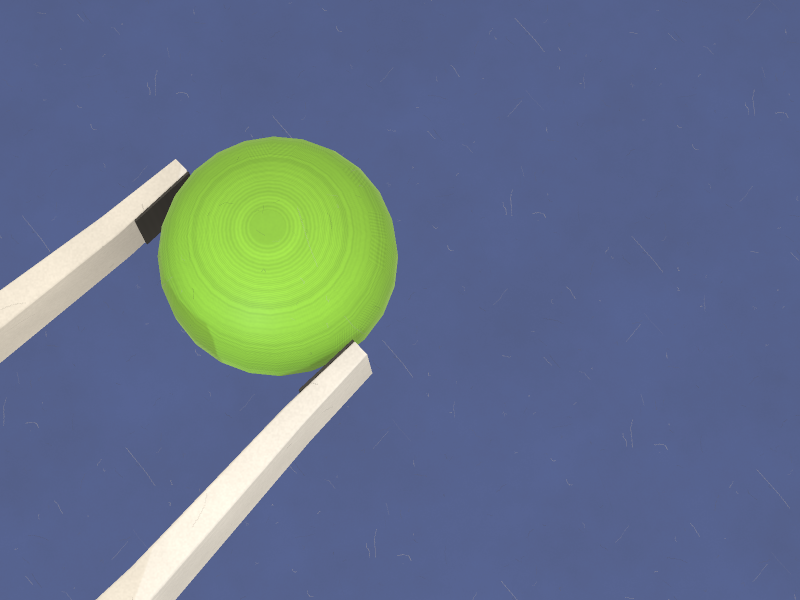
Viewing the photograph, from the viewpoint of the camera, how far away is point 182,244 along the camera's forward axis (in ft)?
2.606

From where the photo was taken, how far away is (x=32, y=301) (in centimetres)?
80.7

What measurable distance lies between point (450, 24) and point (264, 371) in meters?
1.030

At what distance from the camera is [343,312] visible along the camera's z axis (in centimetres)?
79.3

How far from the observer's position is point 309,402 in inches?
31.38

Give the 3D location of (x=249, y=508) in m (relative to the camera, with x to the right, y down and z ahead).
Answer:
(-0.040, 0.056, 0.811)

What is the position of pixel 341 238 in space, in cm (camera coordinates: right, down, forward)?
(-1.5, -1.6, 78.9)

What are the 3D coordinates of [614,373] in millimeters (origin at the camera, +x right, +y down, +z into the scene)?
(122, 42, 1726)

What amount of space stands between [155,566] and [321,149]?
11.9cm

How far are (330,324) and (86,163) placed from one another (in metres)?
1.005

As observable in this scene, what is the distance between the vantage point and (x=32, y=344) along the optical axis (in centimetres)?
173.3

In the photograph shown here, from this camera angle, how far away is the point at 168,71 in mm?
1805

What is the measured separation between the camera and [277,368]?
0.802 m

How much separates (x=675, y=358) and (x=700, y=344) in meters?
0.017

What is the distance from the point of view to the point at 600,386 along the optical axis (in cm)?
172.3

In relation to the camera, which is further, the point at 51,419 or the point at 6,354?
the point at 51,419

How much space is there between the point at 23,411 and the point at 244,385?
126 mm

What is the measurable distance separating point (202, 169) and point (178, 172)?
0.013 metres

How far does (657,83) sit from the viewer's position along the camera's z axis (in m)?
1.802

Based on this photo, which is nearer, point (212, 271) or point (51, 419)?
point (212, 271)
